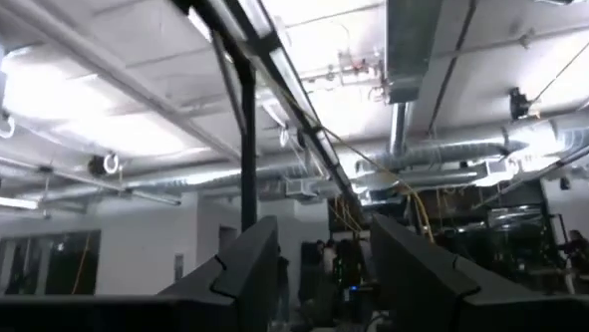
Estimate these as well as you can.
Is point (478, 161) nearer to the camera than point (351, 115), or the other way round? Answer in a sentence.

The nearer to the camera, of point (351, 115) and point (478, 161), is point (351, 115).

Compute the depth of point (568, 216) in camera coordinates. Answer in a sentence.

The camera is separated from point (568, 216) by 4.68 m.

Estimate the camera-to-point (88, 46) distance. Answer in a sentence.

From the lens, point (88, 46) is about 2.49 m away.

